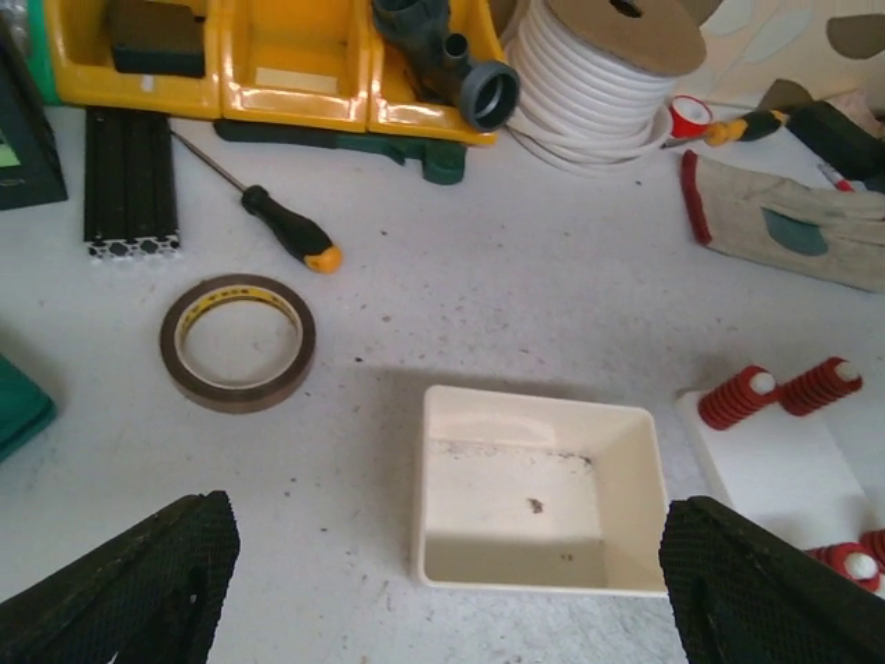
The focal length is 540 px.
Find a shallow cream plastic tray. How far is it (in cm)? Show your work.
Location: (629, 501)
Endpoints: (537, 590), (546, 399)
Apparent size = √((546 − 537)² + (590 − 399)²) = 191 px
Physical size ≈ 12.1 cm
Depth = focal length × physical size / apparent size = 540 × 12.1 / 191 = 34.2 cm
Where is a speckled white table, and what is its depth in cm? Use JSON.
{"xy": [457, 298], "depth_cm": 43.9}
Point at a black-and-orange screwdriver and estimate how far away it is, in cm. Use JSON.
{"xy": [284, 228], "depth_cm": 40.9}
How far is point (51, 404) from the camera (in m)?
0.32
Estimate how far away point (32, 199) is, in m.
0.39
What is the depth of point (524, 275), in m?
0.47
